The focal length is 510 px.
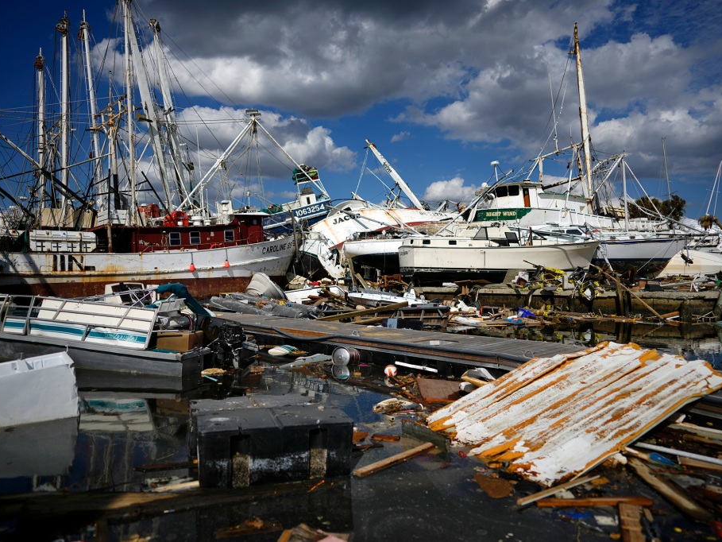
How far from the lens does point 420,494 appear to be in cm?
501

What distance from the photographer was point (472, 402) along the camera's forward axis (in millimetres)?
7111

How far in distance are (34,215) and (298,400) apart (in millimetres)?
29668

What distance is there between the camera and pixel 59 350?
35.3 feet

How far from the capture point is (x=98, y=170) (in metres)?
30.6

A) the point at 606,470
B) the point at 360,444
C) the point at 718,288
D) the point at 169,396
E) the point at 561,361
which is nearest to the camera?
the point at 606,470

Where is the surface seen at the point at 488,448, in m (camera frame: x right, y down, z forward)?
(1.48, 2.06, 5.90)

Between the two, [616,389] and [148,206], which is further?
[148,206]

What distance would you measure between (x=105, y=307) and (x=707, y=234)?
31.9 m

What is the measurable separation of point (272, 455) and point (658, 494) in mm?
3726

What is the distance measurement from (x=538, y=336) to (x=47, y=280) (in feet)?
74.3

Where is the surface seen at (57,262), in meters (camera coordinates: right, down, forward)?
(-14.96, -0.41, 24.92)

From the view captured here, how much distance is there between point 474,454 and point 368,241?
77.9ft

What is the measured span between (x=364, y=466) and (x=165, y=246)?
23.4 meters

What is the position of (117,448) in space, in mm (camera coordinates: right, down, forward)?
(-3092, 2258, 6434)

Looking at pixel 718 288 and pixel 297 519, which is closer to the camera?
pixel 297 519

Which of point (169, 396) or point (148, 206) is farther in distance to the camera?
point (148, 206)

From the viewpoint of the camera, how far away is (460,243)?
26735mm

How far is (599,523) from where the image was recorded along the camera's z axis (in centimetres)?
439

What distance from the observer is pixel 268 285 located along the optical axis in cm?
2242

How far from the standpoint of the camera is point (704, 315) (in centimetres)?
1941

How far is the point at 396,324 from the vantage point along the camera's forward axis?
15.2 metres

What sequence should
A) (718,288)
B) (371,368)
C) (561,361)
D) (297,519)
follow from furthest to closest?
(718,288) > (371,368) > (561,361) > (297,519)
